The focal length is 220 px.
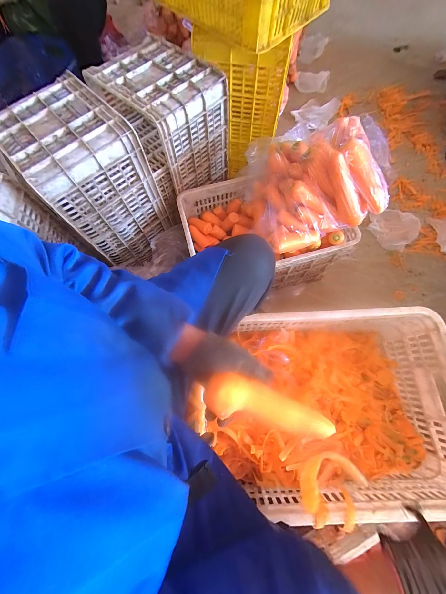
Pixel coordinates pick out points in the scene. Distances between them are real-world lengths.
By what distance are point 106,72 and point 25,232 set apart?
697 mm

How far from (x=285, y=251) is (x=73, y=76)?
770mm

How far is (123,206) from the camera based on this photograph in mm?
679

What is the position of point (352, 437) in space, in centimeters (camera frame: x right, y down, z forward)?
(33.7, 36.5, 58.1)

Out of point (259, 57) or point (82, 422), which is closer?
point (82, 422)

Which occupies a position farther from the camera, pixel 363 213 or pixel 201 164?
pixel 201 164

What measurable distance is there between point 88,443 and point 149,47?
1028mm

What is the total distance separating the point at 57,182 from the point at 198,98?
42.9cm

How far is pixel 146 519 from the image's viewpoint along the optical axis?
16.9 cm

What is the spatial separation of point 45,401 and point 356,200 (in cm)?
68.7

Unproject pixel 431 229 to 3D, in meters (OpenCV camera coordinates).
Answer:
(0.953, -0.308, 1.020)

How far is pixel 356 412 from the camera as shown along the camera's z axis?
1.982 ft

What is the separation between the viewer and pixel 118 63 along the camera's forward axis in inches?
25.99

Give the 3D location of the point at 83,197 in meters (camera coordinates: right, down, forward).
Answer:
(-0.364, -0.259, 0.584)

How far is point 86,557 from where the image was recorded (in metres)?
0.134

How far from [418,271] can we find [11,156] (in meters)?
1.421

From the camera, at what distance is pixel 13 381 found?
15.1cm

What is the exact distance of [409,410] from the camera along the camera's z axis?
647 mm

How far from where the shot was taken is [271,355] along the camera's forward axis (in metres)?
0.630

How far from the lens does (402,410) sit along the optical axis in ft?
2.168

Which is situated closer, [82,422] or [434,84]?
[82,422]

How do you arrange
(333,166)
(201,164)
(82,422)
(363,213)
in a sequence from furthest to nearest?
1. (201,164)
2. (363,213)
3. (333,166)
4. (82,422)

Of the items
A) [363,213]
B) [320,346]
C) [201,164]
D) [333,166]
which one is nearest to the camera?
[333,166]
